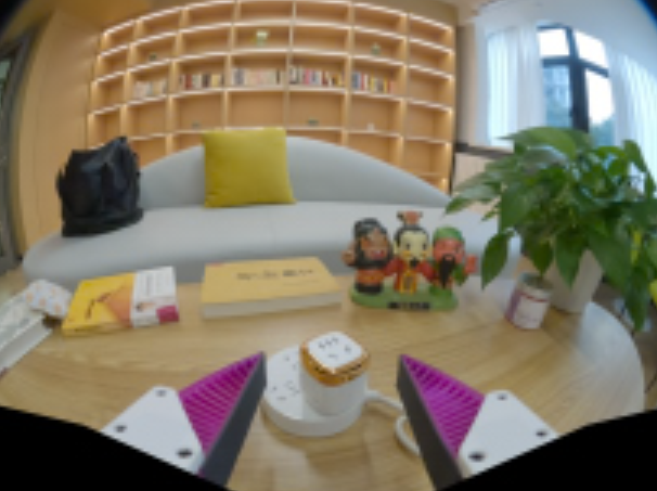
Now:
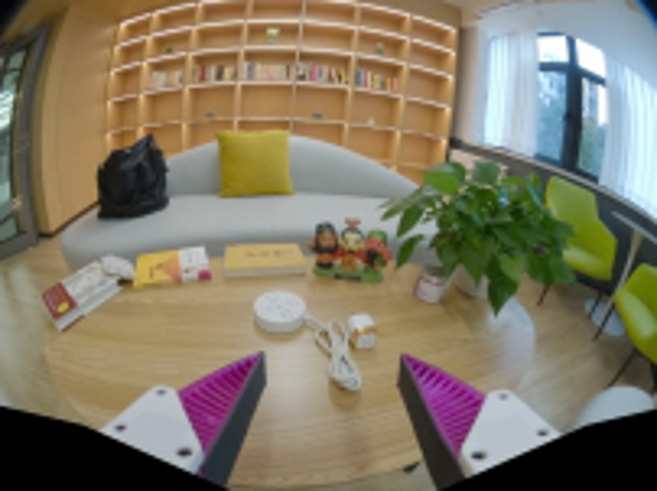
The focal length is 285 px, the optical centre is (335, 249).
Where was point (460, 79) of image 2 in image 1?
[460, 79]
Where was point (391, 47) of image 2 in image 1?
[388, 48]
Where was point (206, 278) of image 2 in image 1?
[171, 319]
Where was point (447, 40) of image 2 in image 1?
[444, 40]
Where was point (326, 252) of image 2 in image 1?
[374, 265]
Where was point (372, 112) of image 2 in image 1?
[371, 117]
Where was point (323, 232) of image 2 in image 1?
[368, 234]
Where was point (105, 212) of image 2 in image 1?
[69, 229]
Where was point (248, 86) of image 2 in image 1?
[237, 92]
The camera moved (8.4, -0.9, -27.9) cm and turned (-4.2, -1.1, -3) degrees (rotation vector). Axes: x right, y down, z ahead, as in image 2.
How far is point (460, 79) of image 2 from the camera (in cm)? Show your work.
Same point in image 1: (460, 79)
Lens distortion: too large to triangulate
Depth by eye ≈ 257.8 cm
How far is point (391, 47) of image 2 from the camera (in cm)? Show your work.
Same point in image 1: (388, 48)
Lens distortion: too large to triangulate
Depth by eye ≈ 244.6 cm
